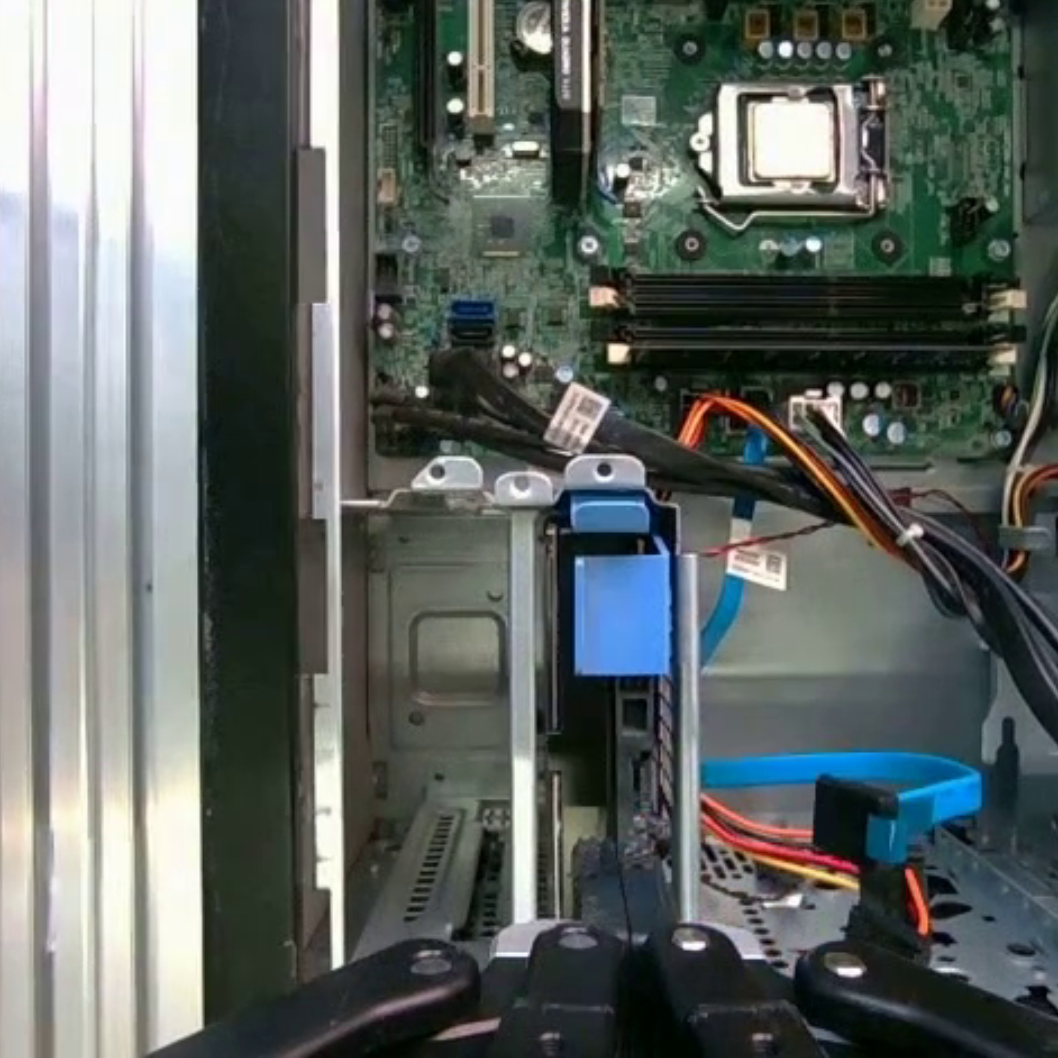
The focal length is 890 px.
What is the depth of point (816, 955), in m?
0.11
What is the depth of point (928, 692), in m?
0.36
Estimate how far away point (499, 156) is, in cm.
33.2
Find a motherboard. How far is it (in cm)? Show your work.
Pixel: (661, 192)
Opposite edges: (376, 221), (1014, 221)
Size in pixels = 1014 - 376 = 638 px
Physical size: about 24.3 cm
Depth = focal length * physical size / size in pixels = 890 * 24.3 / 638 = 33.9 cm
